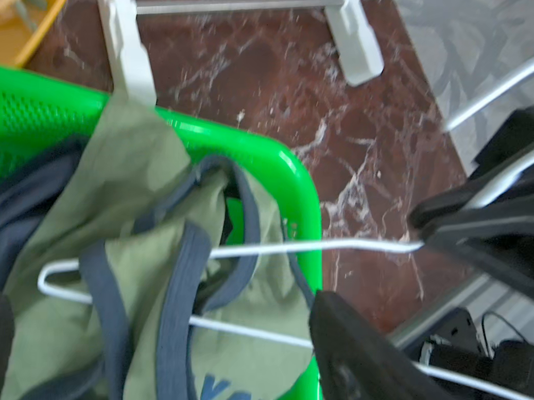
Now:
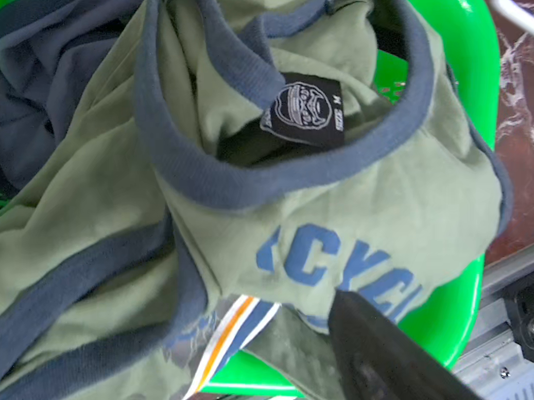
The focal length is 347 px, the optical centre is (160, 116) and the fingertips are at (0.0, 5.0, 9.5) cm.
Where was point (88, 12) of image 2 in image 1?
[22, 197]
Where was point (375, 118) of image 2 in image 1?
[216, 281]
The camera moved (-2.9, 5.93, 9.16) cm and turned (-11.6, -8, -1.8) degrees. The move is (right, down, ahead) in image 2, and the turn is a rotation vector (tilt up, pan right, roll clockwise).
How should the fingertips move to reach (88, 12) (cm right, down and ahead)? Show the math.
In image 1: (22, 197)
Lens distortion: small, but non-square pixels can throw off triangulation
Estimated depth ≈ 21.4 cm
Right of the camera ≈ -4.5 cm
Down from the camera ≈ -6.0 cm
Offset = (right, down, depth) - fingertips = (-4.5, -6.0, 21.4) - (0.0, 5.0, 9.5) = (-4.5, -11.0, 11.9) cm
Between the fingers? no
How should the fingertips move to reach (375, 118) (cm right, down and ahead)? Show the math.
In image 1: (216, 281)
Lens distortion: small
Corrected for the turn = (216, 281) rotated by (11.6, 8, 1.8) degrees = (257, 207)
Parallax in x = 257 - 375 = -118 px
Pixels from centre = 257 - 160 = 97 px
Depth = (focal length · move right - pixels from centre · move ahead) / parallax = (347 · (-2.9) - 97 · 9.16) / (-118) = (-1006.3 - 888.52) / (-118) = -1894.82 / (-118) = 16.1 cm
Right of the camera = (x - centre x) · depth / focal length = (375 - 160) · 16.1 / 347 = 10.0 cm
Down from the camera = (y - centre y) · depth / focal length = (118 - 116) · 16.1 / 347 = 0.1 cm
Offset = (right, down, depth) - fingertips = (10.0, 0.1, 16.1) - (0.0, 5.0, 9.5) = (10.0, -4.9, 6.6) cm
Between the fingers? no
